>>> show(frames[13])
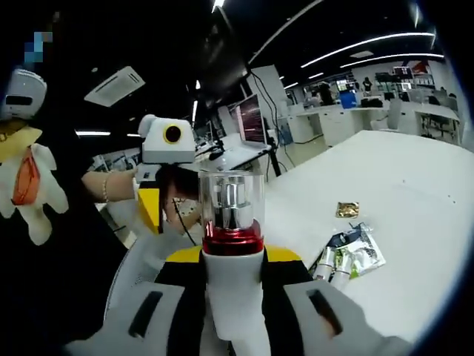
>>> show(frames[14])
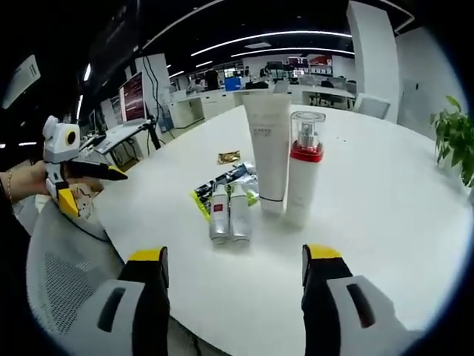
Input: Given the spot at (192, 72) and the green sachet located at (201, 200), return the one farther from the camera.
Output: The spot at (192, 72) is the farther one.
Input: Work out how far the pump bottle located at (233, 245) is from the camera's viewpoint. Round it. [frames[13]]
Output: About 8 cm from the camera.
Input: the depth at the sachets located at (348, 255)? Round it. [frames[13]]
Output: Estimated at 21 cm.
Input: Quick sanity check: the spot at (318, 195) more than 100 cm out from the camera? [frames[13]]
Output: No.
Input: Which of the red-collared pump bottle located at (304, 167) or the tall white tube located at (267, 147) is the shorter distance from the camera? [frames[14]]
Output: The red-collared pump bottle, I think.
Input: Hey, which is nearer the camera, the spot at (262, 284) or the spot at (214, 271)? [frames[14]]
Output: The spot at (262, 284).
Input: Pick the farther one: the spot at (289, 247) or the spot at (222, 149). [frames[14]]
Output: It would be the spot at (222, 149).
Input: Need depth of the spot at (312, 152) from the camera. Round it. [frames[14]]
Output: 15 cm from the camera.
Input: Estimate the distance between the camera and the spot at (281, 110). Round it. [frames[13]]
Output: 376 cm from the camera.
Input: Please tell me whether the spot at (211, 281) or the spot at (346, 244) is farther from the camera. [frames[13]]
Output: That would be the spot at (346, 244).
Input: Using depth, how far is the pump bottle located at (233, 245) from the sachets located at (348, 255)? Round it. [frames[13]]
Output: 26 cm
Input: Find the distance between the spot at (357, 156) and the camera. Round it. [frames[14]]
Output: The camera is 35 cm from the spot at (357, 156).
